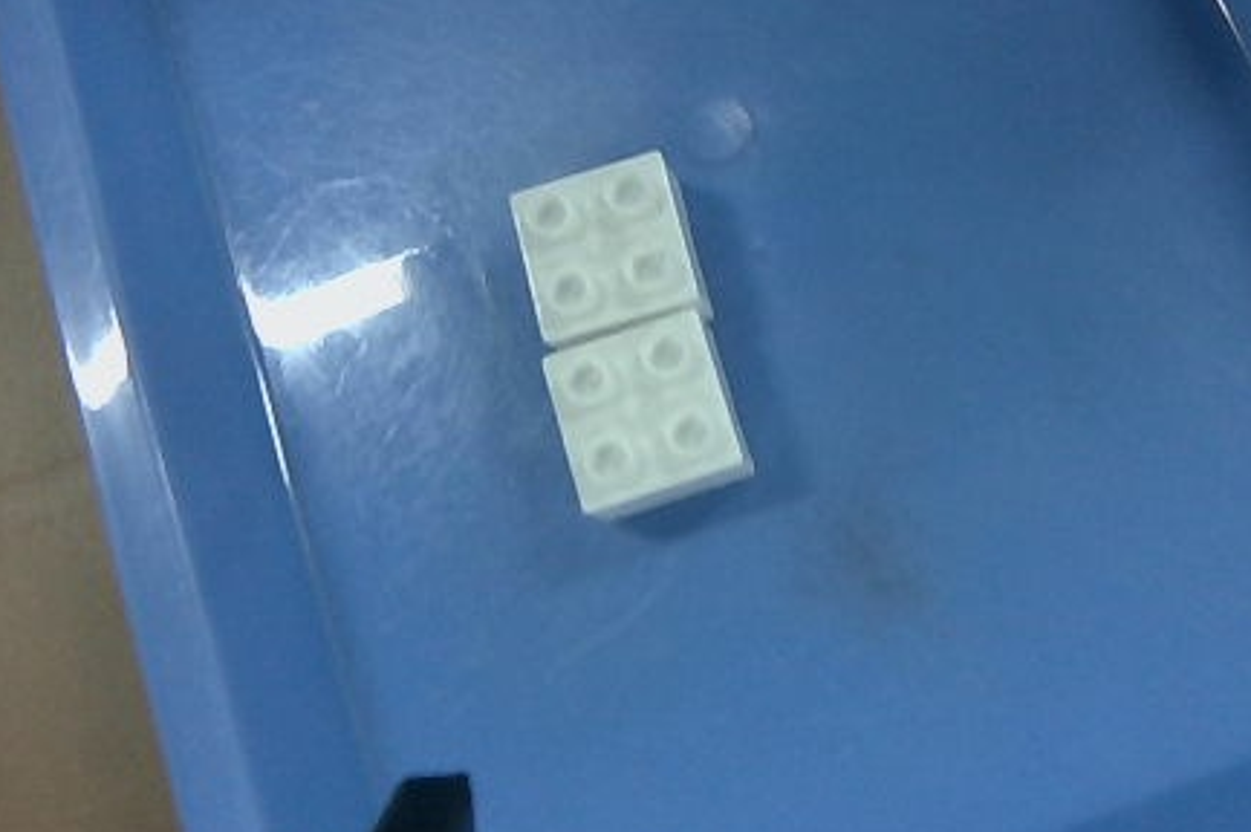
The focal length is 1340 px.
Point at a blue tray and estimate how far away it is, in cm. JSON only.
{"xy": [1211, 437], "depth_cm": 26.2}
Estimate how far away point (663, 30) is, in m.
0.295
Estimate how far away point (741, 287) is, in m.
0.280
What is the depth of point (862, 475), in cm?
26.8
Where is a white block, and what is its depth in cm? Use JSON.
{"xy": [639, 394], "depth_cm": 25.7}
